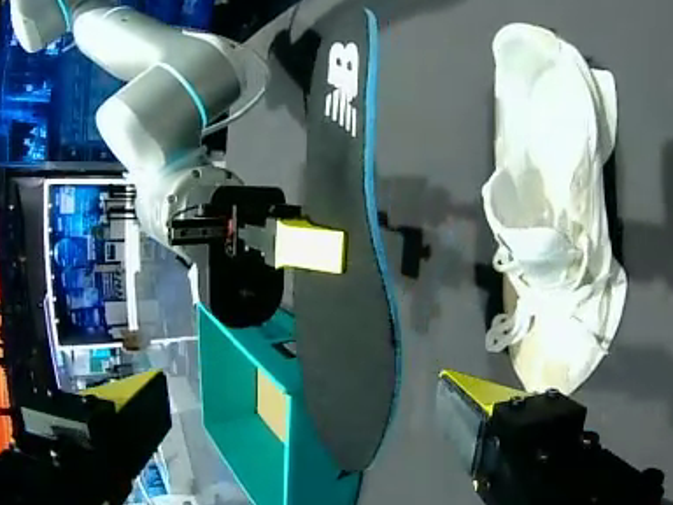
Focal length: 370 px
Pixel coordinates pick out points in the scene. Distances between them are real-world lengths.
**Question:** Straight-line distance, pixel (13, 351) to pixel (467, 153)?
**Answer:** 6.95 meters

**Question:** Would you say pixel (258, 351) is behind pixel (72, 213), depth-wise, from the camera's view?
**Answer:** no

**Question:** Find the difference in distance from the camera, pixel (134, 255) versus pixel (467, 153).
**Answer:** 5.00 meters

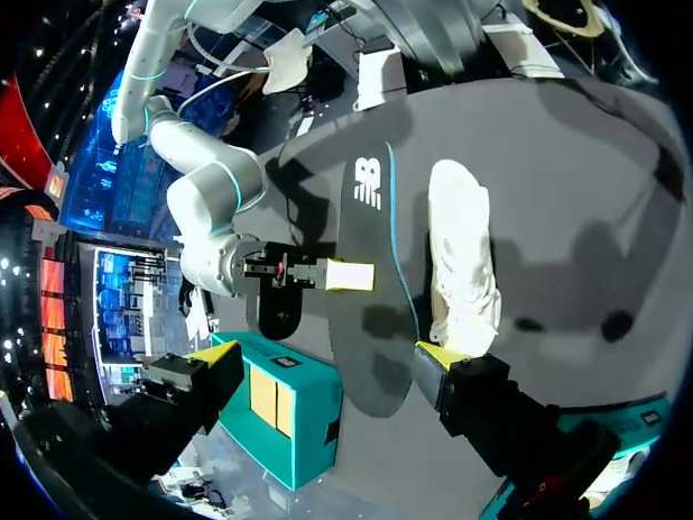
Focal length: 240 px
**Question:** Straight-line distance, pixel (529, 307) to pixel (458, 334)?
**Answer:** 0.13 meters

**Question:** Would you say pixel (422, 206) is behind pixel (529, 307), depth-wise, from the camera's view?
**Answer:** yes

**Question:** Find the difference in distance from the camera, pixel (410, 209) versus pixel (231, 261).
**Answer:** 0.13 meters

